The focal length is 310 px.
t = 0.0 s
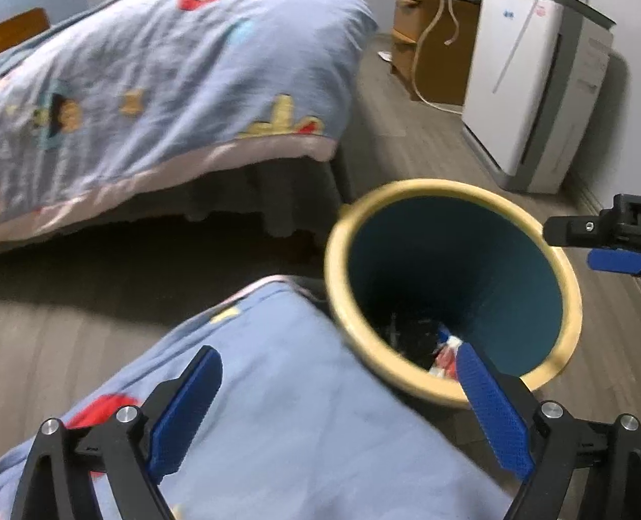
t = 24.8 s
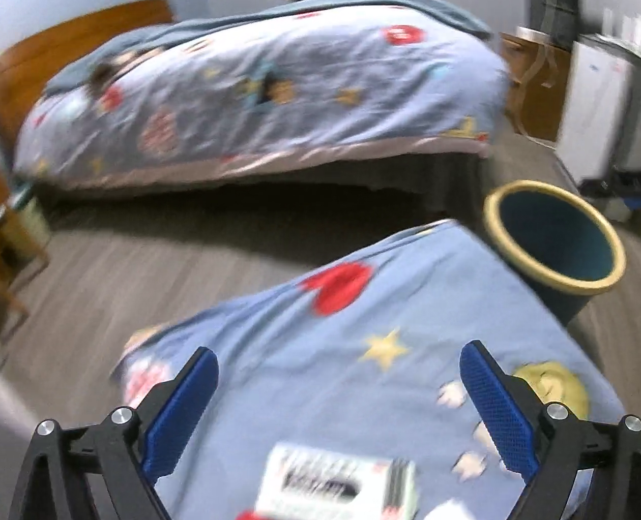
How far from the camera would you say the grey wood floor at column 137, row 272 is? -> approximately 81.1 centimetres
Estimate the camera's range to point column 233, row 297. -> approximately 71.3 centimetres
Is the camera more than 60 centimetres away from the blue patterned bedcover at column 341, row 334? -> no
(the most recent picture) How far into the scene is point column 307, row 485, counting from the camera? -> approximately 21.9 centimetres
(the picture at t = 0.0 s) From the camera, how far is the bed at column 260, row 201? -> approximately 46.7 centimetres
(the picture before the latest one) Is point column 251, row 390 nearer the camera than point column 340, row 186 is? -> yes
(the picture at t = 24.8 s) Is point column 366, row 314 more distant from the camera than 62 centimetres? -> no
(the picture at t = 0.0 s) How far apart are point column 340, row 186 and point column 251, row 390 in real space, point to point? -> approximately 35.4 centimetres
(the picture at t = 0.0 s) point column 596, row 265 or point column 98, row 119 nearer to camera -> point column 596, row 265
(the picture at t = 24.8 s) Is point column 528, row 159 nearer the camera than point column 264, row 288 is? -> no
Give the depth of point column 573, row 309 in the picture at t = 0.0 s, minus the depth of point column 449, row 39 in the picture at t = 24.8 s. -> -22.6 centimetres
